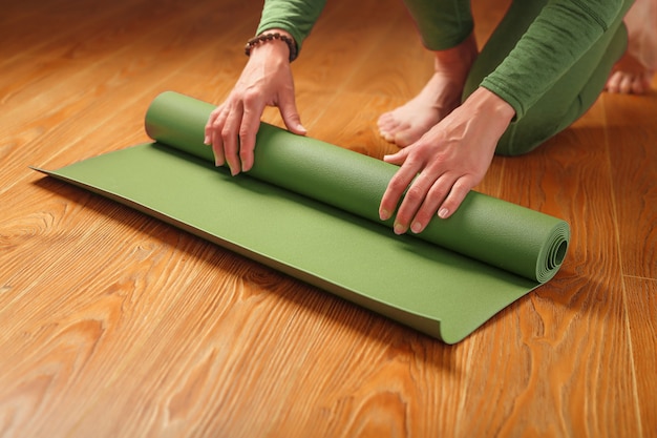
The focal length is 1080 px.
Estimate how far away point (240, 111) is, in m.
1.436
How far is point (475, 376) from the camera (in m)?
1.160
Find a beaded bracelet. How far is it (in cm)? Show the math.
Position in the image: (271, 38)
Edge pixels: (247, 41), (296, 45)
Size in pixels = √((296 - 247)² + (45 - 41)²) = 49 px
Real size ≈ 6.9 cm
Distance = focal length · real size / size in pixels = 1080 · 6.9 / 49 = 152.1 cm
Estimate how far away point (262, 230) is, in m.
1.336
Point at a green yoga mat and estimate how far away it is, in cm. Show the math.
Position in the image: (332, 222)
Edge pixels: (46, 171), (546, 280)
Size in pixels = √((546 - 46)² + (280 - 171)²) = 512 px
Real size ≈ 63.1 cm
Distance = focal length · real size / size in pixels = 1080 · 63.1 / 512 = 133.1 cm
